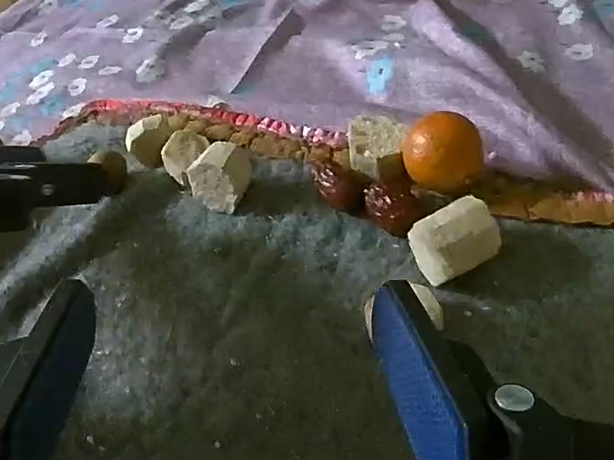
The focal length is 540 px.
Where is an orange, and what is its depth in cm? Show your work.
Position in the image: (442, 149)
Opposite edges: (443, 111), (443, 193)
Apparent size = 193 - 111 = 82 px
Real size: about 3.3 cm
Distance from the camera = focal length * real size / apparent size = 540 * 3.3 / 82 = 21.7 cm
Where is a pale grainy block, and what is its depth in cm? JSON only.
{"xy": [451, 240], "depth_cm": 18.1}
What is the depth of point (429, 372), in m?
0.080
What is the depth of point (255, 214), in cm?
24.9
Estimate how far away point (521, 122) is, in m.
0.224
